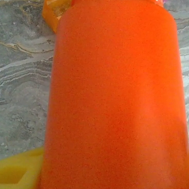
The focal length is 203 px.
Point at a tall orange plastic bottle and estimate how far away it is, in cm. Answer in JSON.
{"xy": [114, 86], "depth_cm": 5.9}
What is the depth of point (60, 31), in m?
0.07
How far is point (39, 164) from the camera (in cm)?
6.8
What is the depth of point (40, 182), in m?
0.06
